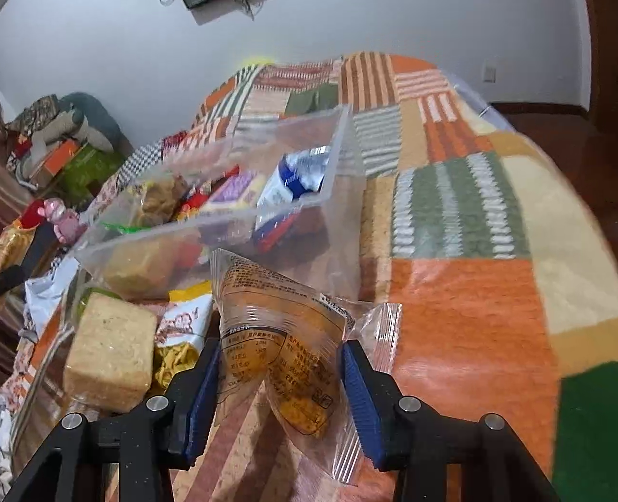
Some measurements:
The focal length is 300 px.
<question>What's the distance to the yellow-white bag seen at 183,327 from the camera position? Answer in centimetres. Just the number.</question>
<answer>16.7</answer>
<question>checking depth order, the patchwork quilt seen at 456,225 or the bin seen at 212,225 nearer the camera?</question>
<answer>bin</answer>
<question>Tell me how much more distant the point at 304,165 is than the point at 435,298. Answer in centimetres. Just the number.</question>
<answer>4.4</answer>
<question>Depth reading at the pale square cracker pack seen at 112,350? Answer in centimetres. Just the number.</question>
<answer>15.0</answer>
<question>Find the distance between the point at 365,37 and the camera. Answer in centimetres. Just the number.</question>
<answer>118.3</answer>
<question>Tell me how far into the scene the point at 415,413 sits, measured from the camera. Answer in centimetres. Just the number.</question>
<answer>6.9</answer>
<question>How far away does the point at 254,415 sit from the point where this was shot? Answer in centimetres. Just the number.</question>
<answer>13.6</answer>
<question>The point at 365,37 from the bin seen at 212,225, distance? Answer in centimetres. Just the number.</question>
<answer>151.6</answer>
